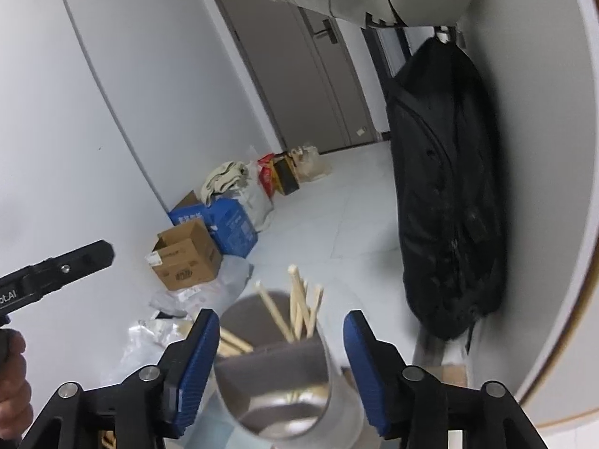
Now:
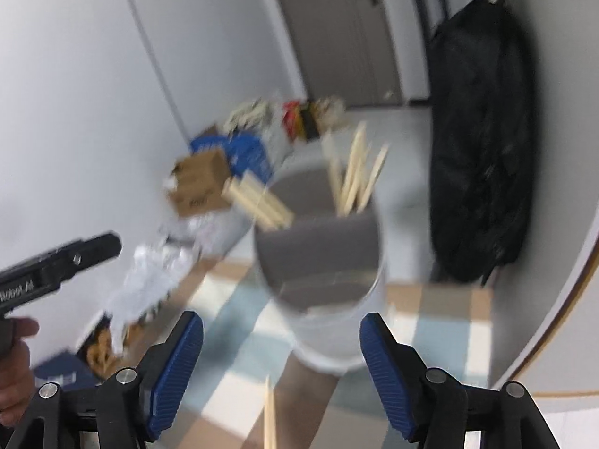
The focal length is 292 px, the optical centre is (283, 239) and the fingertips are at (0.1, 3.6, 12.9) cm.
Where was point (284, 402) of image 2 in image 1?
out of view
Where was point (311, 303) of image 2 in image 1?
[273, 421]
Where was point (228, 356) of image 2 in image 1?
out of view
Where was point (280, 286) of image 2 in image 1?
[249, 402]
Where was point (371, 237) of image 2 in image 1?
[322, 360]
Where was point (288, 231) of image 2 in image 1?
[245, 360]
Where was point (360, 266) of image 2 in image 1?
[314, 383]
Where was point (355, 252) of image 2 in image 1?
[307, 374]
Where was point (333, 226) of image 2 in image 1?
[284, 354]
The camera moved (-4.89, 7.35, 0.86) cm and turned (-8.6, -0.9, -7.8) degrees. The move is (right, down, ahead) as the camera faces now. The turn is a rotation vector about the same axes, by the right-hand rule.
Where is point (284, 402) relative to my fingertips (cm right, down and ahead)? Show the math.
Same point in image 1: out of view, so can't triangulate
Depth by eye: about 26.6 cm
Right of the camera: about 0.1 cm
Down from the camera: about 16.7 cm
From the fingertips = (right, down, depth) - fingertips = (0.1, 16.7, 26.6) - (0.1, 3.6, 12.9) = (0.0, 13.1, 13.7) cm
Between the fingers? no
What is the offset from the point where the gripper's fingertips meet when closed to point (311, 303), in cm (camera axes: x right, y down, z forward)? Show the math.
Same point in image 1: (273, 421)
Lens distortion: too large to triangulate
Depth by eye: about 24.0 cm
Right of the camera = (x - centre x) * depth / focal length = (311 - 283) * 24.0 / 292 = 2.3 cm
Down from the camera = (y - centre y) * depth / focal length = (303 - 239) * 24.0 / 292 = 5.3 cm
From the fingertips = (right, down, depth) - fingertips = (2.3, 5.3, 24.0) - (0.1, 3.6, 12.9) = (2.2, 1.7, 11.1) cm
Between the fingers? no
